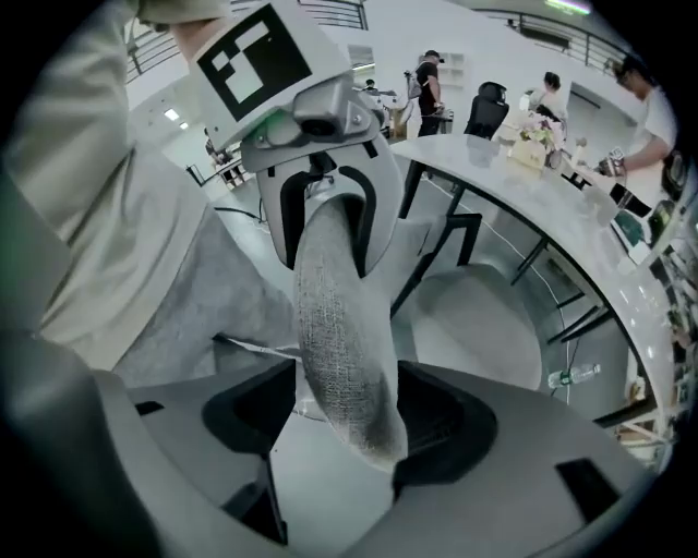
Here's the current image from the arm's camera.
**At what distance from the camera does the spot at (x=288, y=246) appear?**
5.8 inches.

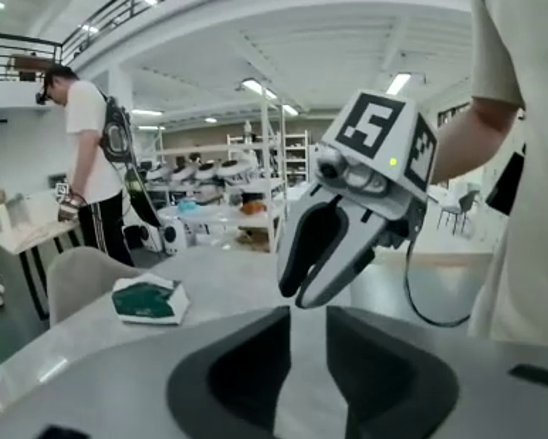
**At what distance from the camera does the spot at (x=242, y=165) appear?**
90.2 inches.

